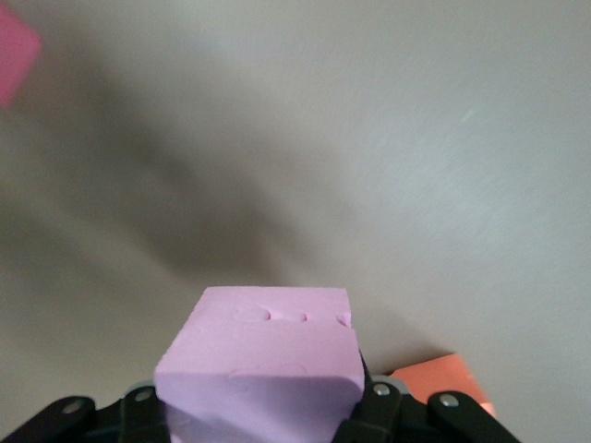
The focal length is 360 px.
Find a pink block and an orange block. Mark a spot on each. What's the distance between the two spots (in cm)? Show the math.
Pink block: pixel (261, 366), depth ~ 10.0 cm
Orange block: pixel (446, 373), depth ~ 26.3 cm
Difference across the image ~ 14.0 cm
Depth difference = 26.3 - 10.0 = 16.3 cm
Total distance = sqrt(difference across the image**2 + depth difference**2) = sqrt(14.0**2 + 16.3**2) = 21.5 cm
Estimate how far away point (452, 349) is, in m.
0.28
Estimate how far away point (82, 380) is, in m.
0.32
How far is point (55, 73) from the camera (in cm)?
26.1
